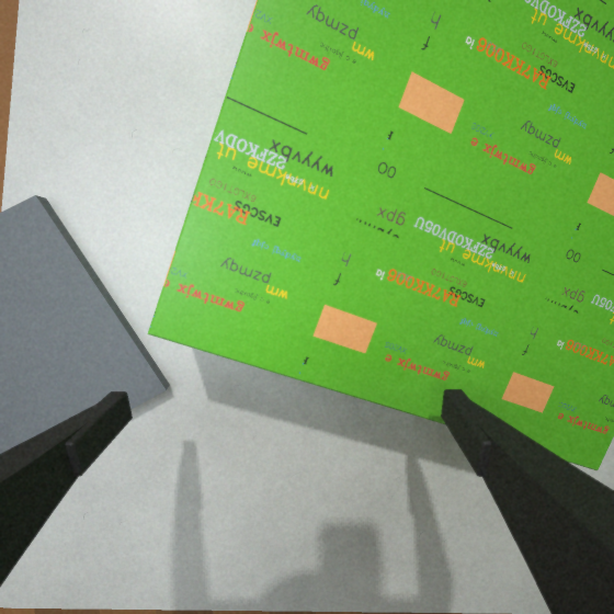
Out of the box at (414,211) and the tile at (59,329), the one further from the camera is the tile.
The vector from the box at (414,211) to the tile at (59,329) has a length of 6 in.
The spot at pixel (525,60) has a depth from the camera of 5 in.
